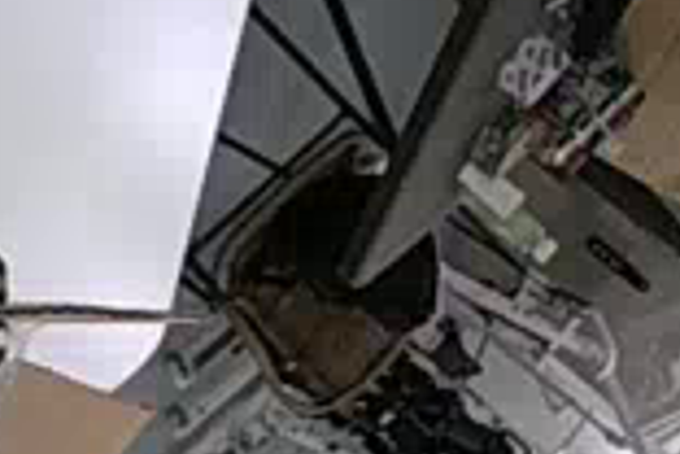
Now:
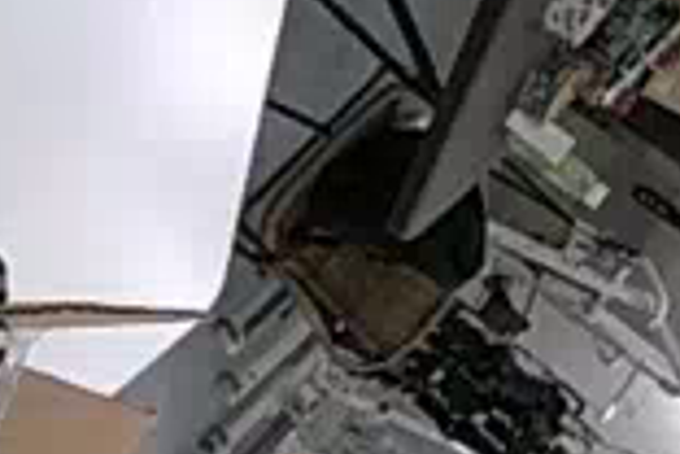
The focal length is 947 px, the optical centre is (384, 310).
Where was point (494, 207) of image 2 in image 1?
[447, 253]
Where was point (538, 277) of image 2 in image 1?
[489, 323]
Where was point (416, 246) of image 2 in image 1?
[366, 292]
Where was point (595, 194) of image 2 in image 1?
[543, 248]
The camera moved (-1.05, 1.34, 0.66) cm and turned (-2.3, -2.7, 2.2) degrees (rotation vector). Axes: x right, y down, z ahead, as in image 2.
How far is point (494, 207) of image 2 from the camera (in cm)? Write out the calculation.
Same point in image 1: (447, 253)
Lens distortion: small
With the camera's turn undone = (447, 253) rotated by (2.3, 2.7, -2.2) degrees = (489, 211)
Parallax in x = 489 - 494 = -5 px, too small to triangulate
Estimated depth: about 374.6 cm
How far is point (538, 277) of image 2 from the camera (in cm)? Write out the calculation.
Same point in image 1: (489, 323)
Lens distortion: small
With the camera's turn undone = (489, 323) rotated by (2.3, 2.7, -2.2) degrees = (534, 280)
Parallax in x = 534 - 538 = -4 px, too small to triangulate
Estimated depth: about 378.0 cm
